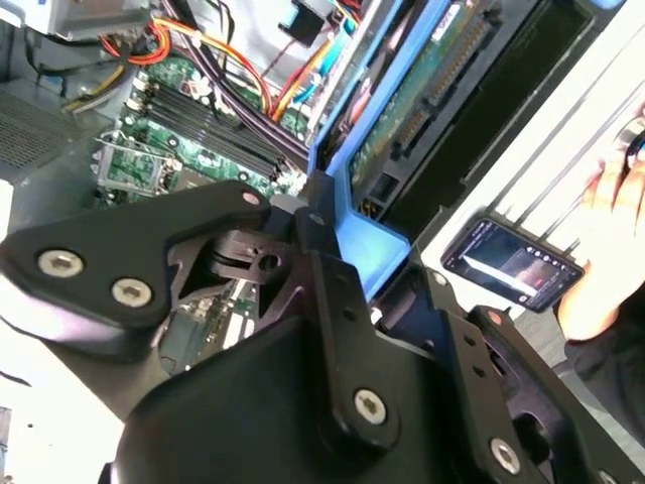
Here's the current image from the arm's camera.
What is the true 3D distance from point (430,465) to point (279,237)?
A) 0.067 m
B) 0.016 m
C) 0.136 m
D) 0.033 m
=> A)
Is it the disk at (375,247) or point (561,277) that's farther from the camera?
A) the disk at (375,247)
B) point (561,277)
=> B)
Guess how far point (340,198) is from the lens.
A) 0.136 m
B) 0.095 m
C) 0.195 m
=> A)
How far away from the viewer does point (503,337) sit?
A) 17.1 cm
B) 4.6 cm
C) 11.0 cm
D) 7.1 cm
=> C)
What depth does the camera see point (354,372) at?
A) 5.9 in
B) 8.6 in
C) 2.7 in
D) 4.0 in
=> C)
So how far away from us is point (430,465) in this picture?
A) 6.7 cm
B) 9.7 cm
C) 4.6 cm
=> A)
